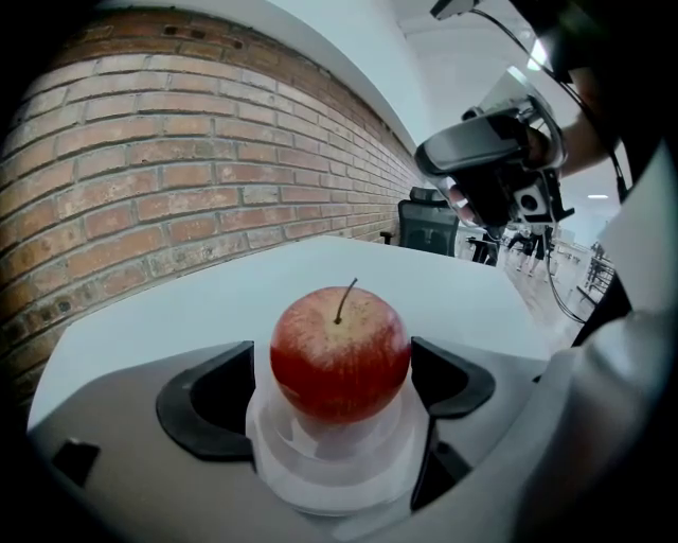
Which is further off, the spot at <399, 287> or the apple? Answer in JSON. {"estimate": "spot at <399, 287>"}
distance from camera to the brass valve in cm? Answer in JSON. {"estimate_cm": null}
